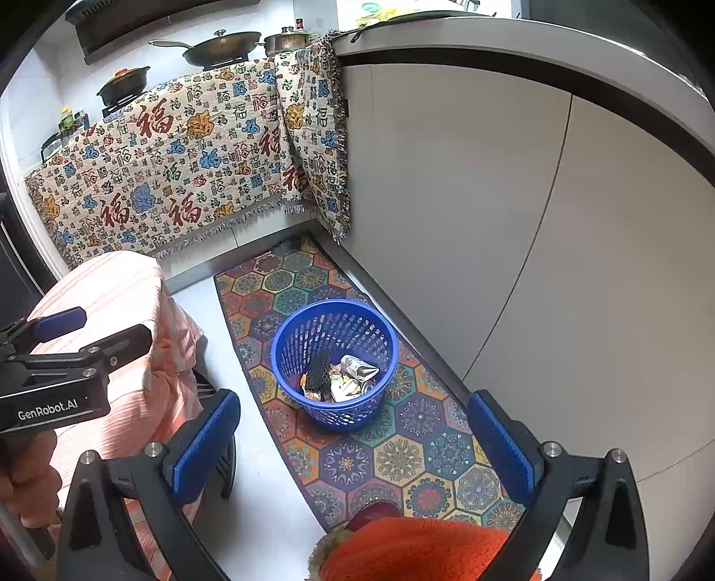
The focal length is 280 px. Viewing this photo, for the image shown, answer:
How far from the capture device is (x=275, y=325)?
0.880 metres

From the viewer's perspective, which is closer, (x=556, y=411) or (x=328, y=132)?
(x=556, y=411)

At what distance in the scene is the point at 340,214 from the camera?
2.587 ft

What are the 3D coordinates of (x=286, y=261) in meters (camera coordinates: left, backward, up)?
(0.272, -1.098, 0.195)

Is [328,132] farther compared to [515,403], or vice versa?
[328,132]

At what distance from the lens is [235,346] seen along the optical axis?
829 millimetres

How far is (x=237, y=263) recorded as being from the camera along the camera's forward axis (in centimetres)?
109.3

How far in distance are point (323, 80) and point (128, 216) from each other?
746mm

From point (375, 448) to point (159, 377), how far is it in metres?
0.498

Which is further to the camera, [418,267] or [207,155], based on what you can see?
[207,155]

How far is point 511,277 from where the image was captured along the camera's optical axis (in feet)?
1.248

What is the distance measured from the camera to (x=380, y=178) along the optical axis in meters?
0.583

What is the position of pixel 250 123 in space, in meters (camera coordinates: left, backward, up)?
(0.335, -0.699, 0.605)

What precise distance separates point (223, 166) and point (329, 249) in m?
0.541

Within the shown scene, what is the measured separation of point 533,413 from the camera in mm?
421

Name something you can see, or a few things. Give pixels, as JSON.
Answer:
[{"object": "orange fuzzy slipper", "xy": [415, 550]}]

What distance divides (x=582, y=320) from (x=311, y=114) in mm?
772

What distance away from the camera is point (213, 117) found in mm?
619
